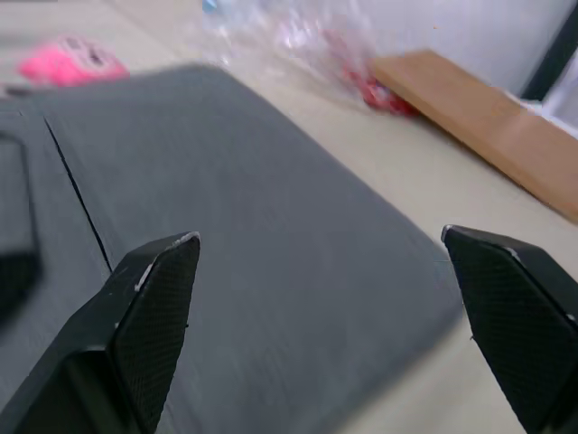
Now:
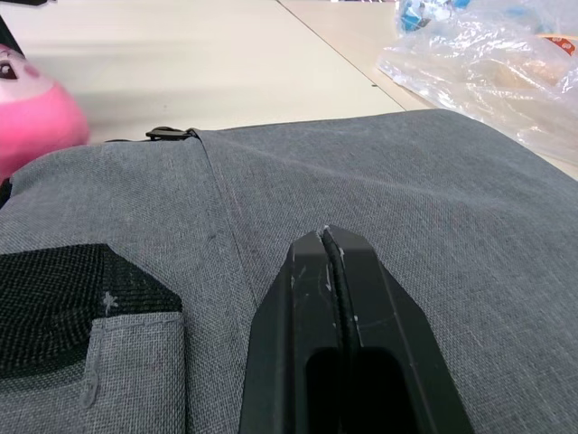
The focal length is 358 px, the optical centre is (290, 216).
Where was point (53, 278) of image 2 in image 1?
out of view
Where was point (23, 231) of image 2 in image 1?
out of view
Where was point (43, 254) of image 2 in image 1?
out of view
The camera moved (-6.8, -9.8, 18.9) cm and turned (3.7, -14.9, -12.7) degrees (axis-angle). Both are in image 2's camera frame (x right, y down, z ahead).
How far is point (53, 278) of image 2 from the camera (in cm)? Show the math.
Match in image 1: out of view, so can't triangulate
Depth by eye ≈ 9.3 cm
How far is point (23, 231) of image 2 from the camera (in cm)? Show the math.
Match in image 1: out of view, so can't triangulate
Depth by eye ≈ 11.2 cm
